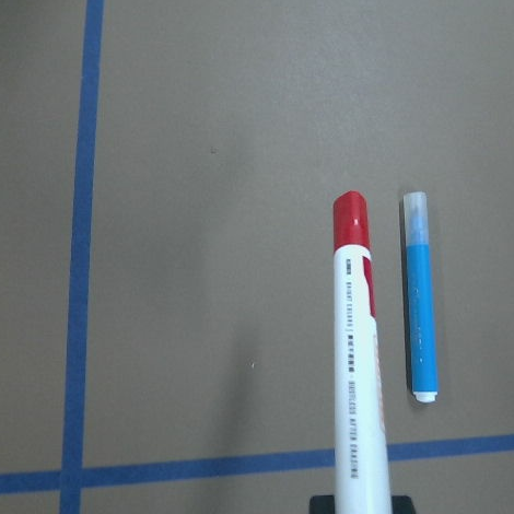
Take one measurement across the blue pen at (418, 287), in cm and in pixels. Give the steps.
True span ≈ 13.3 cm
Opposite edges: (413, 193), (426, 401)
Span in the image = √((426 - 413)² + (401 - 193)²) = 208 px
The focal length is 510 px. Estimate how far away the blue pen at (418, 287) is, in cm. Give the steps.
Depth = focal length · true span / span in the image = 510 · 13.3 / 208 = 32.6 cm
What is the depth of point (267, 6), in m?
0.350
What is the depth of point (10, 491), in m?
0.259
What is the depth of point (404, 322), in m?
0.329
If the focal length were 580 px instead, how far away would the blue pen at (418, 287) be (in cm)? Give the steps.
Depth = focal length · true span / span in the image = 580 · 13.3 / 208 = 37.1 cm
